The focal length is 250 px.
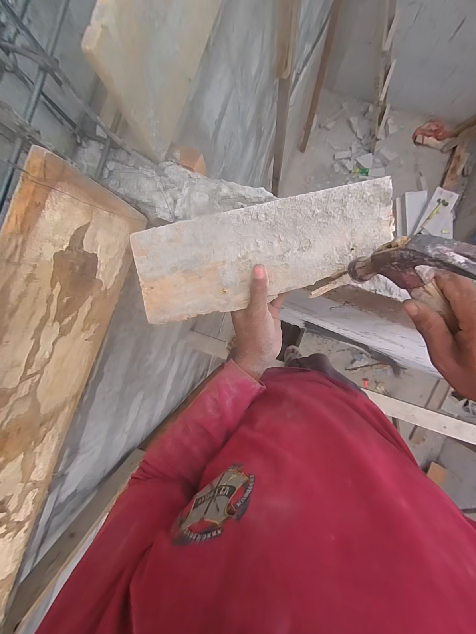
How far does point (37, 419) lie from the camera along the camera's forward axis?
336 mm

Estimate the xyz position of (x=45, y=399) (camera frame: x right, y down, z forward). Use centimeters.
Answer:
(-26.4, 11.2, 33.7)

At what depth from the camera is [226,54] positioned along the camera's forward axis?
742 millimetres

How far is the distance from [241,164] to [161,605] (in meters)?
1.48

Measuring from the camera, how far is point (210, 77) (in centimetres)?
69.7

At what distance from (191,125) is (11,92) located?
489mm

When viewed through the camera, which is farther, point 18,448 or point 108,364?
point 108,364

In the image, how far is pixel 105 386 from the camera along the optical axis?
743 millimetres

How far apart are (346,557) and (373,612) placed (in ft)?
0.08

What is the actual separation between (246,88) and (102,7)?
0.98 metres

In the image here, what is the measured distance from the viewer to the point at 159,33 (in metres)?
0.30

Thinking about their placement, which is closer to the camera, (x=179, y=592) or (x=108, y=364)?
(x=179, y=592)

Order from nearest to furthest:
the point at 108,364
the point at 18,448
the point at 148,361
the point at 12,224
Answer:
the point at 12,224, the point at 18,448, the point at 108,364, the point at 148,361

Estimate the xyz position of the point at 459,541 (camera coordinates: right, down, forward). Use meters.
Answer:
(0.158, 0.160, 0.177)

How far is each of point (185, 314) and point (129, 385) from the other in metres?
0.69

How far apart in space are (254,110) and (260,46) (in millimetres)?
208

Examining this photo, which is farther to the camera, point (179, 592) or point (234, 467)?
point (234, 467)

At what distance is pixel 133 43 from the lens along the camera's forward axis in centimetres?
27.3

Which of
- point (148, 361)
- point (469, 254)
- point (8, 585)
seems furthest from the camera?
point (148, 361)

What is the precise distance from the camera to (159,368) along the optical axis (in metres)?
1.17

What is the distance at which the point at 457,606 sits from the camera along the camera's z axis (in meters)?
0.14

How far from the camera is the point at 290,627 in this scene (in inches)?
5.05

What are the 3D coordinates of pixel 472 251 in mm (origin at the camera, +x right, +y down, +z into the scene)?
(178, -50, 188)
